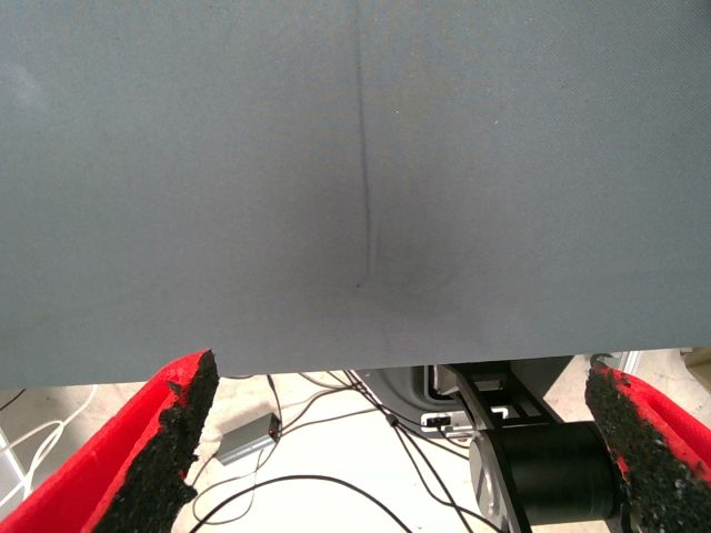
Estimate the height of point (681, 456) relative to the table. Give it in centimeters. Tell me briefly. Measured up from the table, point (681, 456) is at 20.1 centimeters.
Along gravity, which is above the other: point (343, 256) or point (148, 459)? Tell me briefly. The one that's higher is point (148, 459).
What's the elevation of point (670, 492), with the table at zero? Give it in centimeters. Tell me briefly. Point (670, 492) is 20.3 centimeters above the table.
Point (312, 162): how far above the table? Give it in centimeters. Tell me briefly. Relative to the table, the height of point (312, 162) is 0.0 centimeters.
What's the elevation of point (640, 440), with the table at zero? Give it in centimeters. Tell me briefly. Measured up from the table, point (640, 440) is at 19.3 centimeters.
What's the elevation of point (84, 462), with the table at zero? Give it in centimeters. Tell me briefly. Relative to the table, the height of point (84, 462) is 20.1 centimeters.
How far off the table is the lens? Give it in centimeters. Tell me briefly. The camera is 25.0 centimeters above the table.
